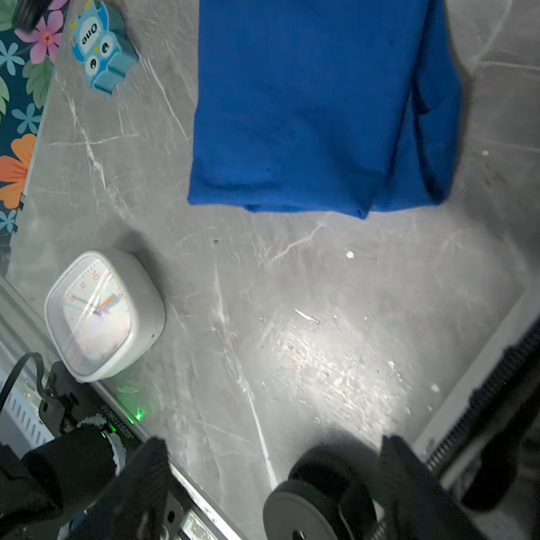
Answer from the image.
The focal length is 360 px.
Which side of the blue owl would you tap to send it away from the middle of the picture, right or left?
(a) left (b) right
b
When a scanner sweeps this picture from top to bottom, does it reach the blue owl earlier than the white clock?
(a) no (b) yes
b
If the gripper must move toward the white clock, should it shift left or right in the camera image?
(a) left (b) right
a
If this photo were mirrored side-to-side, on which side of centre would the blue owl be: right or left?
(a) left (b) right
b
